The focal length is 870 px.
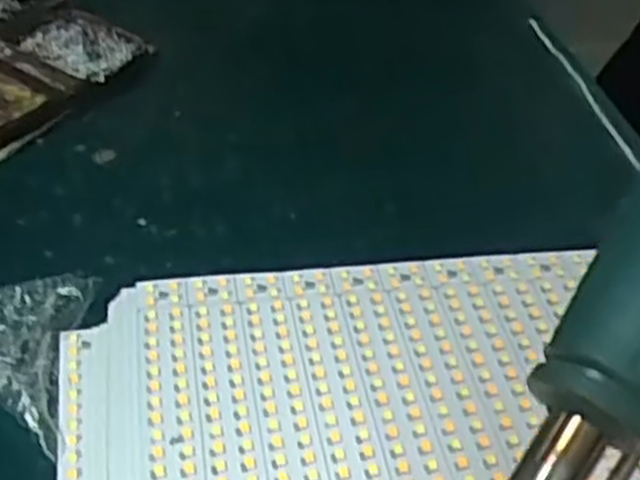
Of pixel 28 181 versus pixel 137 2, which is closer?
pixel 28 181

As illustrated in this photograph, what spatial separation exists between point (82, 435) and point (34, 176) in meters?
0.15

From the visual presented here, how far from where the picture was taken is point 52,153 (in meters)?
0.41

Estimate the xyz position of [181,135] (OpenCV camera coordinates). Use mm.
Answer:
(-69, -51, 430)

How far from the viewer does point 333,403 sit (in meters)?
0.28

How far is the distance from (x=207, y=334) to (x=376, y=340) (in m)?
0.06

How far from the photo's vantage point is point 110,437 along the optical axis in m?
0.28

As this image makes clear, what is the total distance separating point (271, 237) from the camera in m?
0.38

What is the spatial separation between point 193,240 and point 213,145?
0.223ft

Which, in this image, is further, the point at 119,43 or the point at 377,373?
the point at 119,43

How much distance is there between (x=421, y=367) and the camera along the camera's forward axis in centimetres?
29.3

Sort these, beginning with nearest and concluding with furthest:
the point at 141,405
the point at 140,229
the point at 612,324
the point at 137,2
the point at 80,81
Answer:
the point at 612,324 → the point at 141,405 → the point at 140,229 → the point at 80,81 → the point at 137,2

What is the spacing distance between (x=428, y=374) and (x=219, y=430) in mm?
72

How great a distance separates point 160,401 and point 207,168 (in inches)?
6.52

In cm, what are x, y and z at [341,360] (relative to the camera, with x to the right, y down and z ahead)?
(0.7, 4.0, 29.2)

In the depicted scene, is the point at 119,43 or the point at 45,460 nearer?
the point at 45,460

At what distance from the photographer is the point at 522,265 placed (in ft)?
1.11

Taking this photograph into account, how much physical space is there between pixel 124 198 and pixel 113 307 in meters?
0.09

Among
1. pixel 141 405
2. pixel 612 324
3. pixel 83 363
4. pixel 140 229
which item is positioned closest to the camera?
pixel 612 324

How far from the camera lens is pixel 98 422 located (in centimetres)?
28.5

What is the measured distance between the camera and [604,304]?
7.27 inches

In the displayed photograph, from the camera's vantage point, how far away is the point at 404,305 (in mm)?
315

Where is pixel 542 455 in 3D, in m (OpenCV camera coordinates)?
(0.044, 0.043, 0.177)
